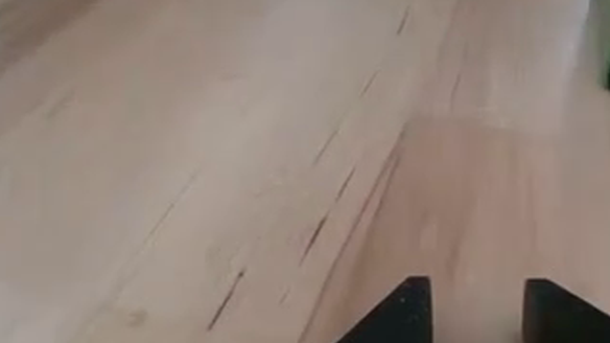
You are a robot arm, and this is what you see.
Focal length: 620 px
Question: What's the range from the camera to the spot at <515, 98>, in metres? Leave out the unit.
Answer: 0.162

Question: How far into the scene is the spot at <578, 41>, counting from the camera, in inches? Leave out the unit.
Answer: 7.2

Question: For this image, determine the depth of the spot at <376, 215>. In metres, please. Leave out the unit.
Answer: 0.134

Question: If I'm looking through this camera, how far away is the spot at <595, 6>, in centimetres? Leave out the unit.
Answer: 19.6

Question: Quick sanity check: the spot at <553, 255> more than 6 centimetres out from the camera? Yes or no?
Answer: Yes.

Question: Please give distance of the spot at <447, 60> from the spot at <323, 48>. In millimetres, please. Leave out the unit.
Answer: 37

